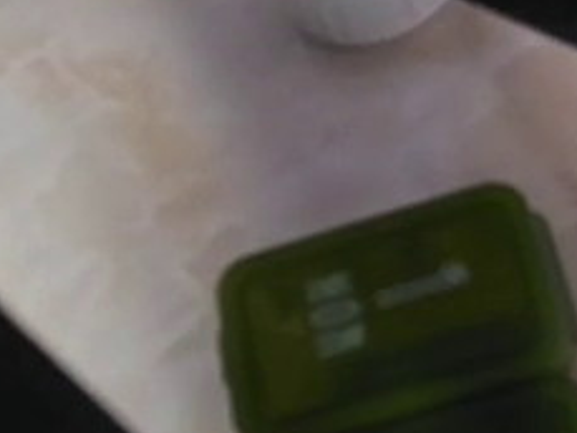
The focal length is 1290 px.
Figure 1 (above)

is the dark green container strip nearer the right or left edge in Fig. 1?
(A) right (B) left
(A) right
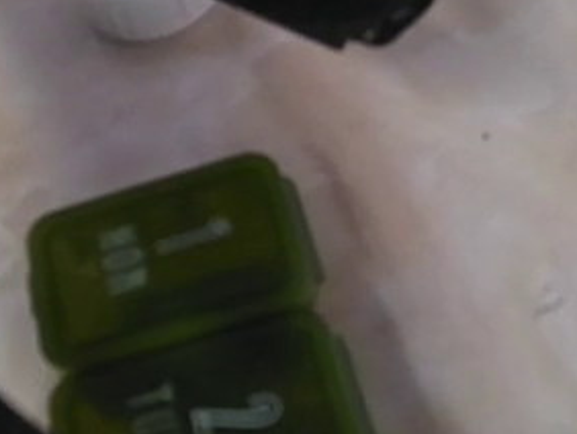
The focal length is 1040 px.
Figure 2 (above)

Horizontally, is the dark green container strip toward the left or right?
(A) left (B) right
(A) left
